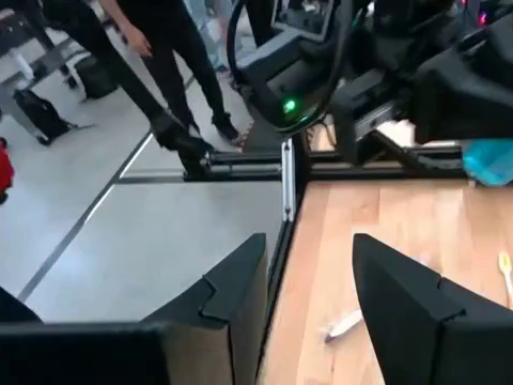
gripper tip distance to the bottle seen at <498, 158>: 7 in
